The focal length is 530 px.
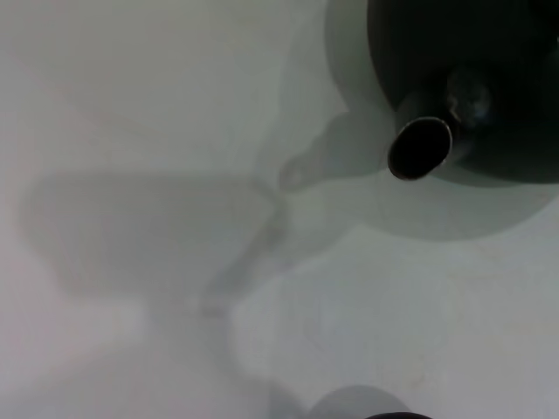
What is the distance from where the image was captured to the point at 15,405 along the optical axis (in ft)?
0.625

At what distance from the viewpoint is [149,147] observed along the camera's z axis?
22.2cm

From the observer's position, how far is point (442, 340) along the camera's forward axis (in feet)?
0.682

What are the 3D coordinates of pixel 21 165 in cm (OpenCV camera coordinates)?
(-10.1, -1.9, 21.6)

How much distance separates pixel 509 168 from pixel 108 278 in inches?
6.01

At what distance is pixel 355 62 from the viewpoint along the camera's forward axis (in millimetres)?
240

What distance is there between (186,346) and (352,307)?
6.5 cm

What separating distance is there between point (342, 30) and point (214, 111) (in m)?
0.071

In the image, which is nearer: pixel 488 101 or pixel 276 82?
pixel 488 101

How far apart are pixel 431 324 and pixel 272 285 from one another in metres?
0.064

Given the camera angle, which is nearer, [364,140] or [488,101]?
[488,101]

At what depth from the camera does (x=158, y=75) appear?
0.231m

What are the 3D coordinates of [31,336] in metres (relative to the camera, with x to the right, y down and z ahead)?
(-0.089, 0.046, 0.198)

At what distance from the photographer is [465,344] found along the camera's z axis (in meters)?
0.208

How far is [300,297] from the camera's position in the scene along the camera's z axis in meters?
0.209

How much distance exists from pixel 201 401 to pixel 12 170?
11.7 cm

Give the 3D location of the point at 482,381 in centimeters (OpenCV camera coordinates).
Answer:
(8.0, 6.5, 20.5)

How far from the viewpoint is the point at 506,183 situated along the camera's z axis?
0.748 ft

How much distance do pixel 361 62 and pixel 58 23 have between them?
0.441 ft

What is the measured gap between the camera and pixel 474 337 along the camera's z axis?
0.209 metres
